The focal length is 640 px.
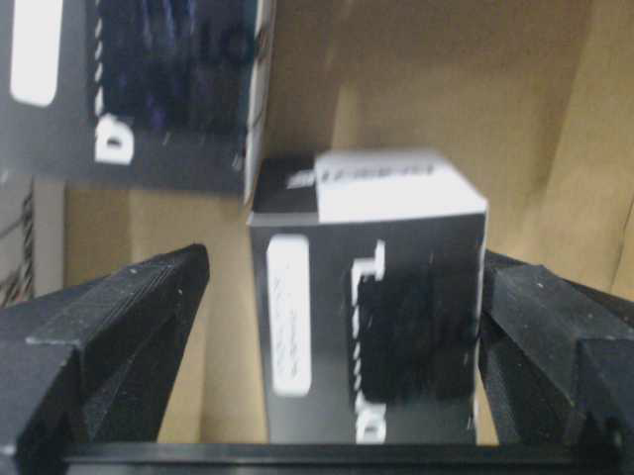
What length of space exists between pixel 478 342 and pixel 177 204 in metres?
0.09

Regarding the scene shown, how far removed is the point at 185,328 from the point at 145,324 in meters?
0.03

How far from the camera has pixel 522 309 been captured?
0.12m

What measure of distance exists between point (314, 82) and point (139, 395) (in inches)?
3.62

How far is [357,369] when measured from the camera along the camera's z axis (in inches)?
5.59

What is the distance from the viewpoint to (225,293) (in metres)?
0.19

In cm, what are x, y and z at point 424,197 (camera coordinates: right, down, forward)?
(2.4, -1.1, 13.8)

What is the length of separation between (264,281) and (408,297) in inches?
1.20

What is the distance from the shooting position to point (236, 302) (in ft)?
0.63

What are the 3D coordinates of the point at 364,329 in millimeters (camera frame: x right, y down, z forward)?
(11, 18, 139)

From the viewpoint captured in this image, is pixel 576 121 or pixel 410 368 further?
pixel 576 121

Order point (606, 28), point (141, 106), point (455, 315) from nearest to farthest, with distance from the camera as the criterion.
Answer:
point (141, 106) → point (455, 315) → point (606, 28)

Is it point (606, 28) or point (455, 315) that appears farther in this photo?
point (606, 28)

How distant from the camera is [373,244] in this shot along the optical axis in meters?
0.13

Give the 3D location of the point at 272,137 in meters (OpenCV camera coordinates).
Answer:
(-0.011, -0.030, 0.175)

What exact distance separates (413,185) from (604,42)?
68 millimetres

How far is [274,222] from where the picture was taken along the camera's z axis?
0.426 ft

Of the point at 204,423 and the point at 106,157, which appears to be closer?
the point at 106,157

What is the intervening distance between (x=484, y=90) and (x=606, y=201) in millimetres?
49

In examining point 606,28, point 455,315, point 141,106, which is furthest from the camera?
point 606,28

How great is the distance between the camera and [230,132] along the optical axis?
121 millimetres

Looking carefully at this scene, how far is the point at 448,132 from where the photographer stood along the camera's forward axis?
175 millimetres

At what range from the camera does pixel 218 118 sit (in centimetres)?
11.9
